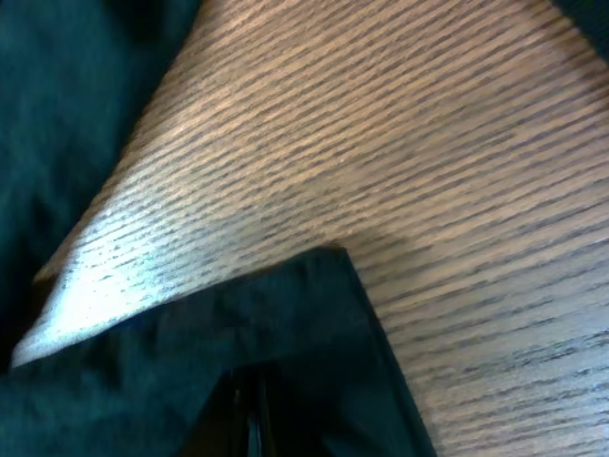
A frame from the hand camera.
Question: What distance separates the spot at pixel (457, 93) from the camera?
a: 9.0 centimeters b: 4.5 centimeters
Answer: a

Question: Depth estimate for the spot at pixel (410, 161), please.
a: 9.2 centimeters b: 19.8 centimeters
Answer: a

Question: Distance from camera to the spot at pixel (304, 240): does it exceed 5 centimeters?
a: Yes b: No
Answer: a

